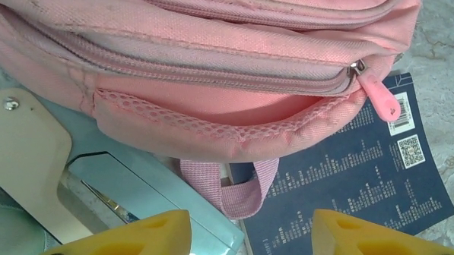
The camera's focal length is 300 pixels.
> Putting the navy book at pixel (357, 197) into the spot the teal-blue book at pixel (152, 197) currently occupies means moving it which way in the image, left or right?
Left
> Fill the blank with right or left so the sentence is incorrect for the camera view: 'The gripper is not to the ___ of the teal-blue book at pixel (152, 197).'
Right
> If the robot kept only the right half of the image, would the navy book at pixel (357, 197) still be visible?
Yes
